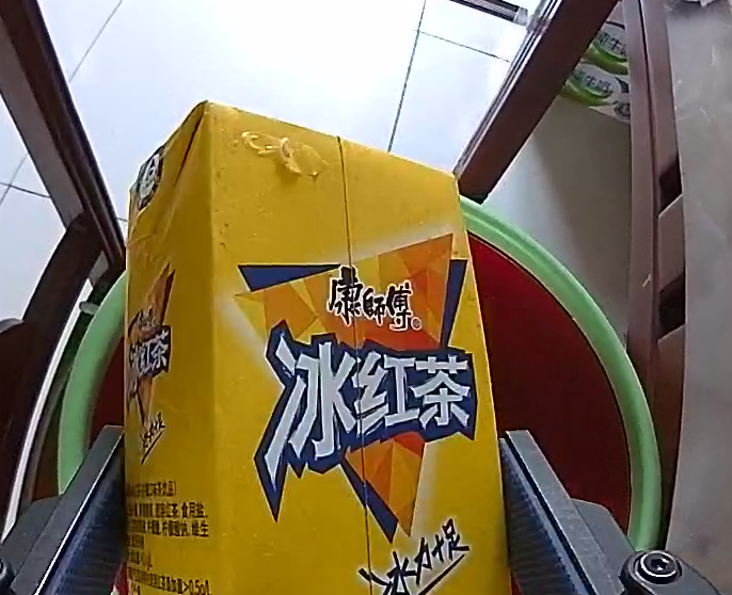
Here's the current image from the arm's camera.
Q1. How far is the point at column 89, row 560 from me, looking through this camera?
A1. around 8.4 cm

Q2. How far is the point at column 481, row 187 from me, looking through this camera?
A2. around 100.2 cm

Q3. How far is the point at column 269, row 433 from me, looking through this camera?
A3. around 8.5 cm

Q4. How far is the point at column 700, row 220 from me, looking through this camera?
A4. around 25.4 cm

